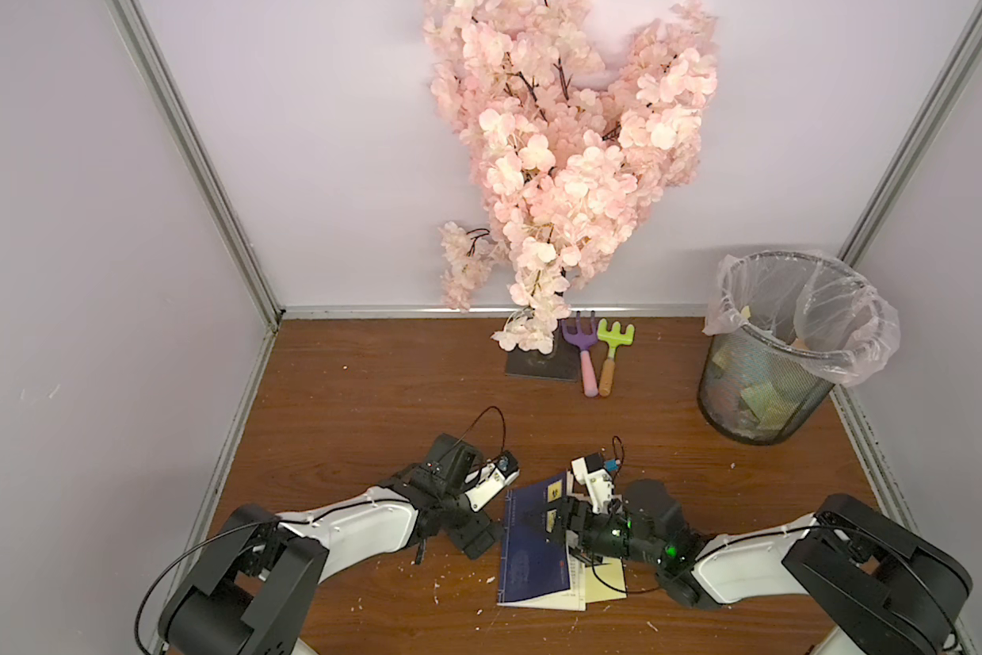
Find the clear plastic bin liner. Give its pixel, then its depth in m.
(813, 310), 0.957 m
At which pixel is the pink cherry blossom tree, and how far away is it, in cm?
(554, 165), 67.4 cm
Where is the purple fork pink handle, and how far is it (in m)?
(581, 338), 1.184 m
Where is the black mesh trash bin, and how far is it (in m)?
(785, 330), 1.033 m
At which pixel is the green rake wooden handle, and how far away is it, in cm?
(613, 336), 118.4 cm
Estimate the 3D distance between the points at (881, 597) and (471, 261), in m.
0.771
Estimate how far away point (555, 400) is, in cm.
110.3
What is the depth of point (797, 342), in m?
1.030
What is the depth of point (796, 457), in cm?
101.9
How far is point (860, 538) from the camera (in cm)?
53.0
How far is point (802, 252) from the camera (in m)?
0.944
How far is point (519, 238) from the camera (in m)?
0.725
